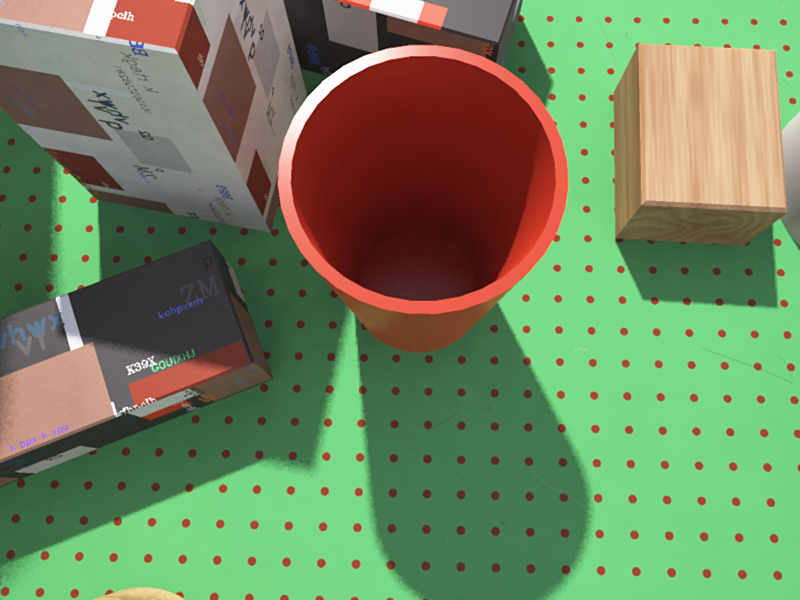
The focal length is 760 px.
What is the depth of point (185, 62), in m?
0.176
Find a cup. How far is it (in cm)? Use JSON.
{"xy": [422, 189], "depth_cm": 25.3}
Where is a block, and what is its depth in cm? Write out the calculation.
Pixel: (698, 145)
Edge pixels: (700, 47), (700, 242)
Size in pixels = 242 - 47 = 195 px
Physical size: about 6.9 cm
Distance from the camera = focal length * physical size / size in pixels = 760 * 6.9 / 195 = 26.9 cm
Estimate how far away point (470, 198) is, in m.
0.245
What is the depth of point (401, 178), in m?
0.245
